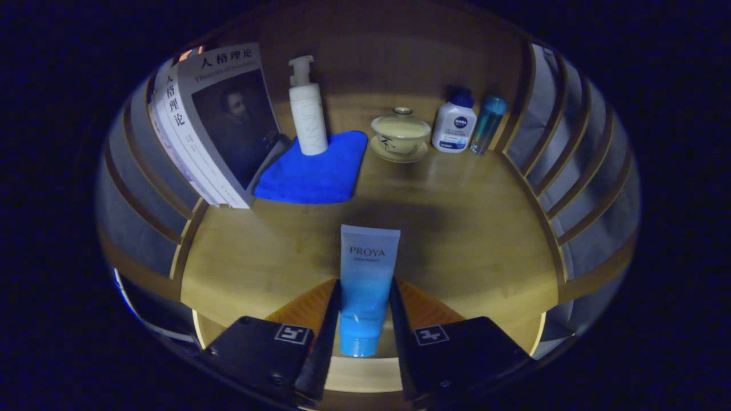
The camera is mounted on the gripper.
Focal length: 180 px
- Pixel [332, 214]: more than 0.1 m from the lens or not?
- Yes.
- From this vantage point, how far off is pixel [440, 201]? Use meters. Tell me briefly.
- In camera coordinates, pixel [440, 201] has a depth of 0.214 m.
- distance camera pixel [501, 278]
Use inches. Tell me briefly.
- The estimated depth of pixel [501, 278] from the camera is 5.7 in.
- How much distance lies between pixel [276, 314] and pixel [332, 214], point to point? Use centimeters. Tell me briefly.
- The Euclidean distance from pixel [276, 314] to pixel [332, 214] measures 14.2 cm.
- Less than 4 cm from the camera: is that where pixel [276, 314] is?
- No.
